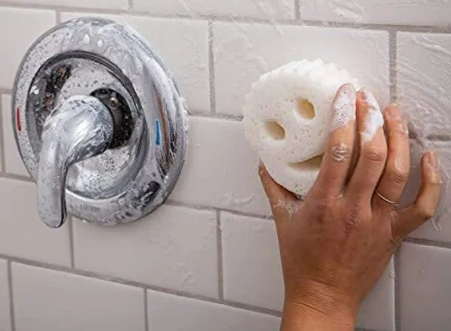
Measured point to point, the surface at (173, 204) and the metal escutcheon plate at (127, 101) are 99 mm apart.
The shower handle lever at (69, 148) and the white sponge at (293, 120) are 196 mm apart.
The z-distance from the camera to the shower handle lever is 1219 mm.
In camera coordinates, the white subway tile at (289, 47) has a depth of 1194 mm.
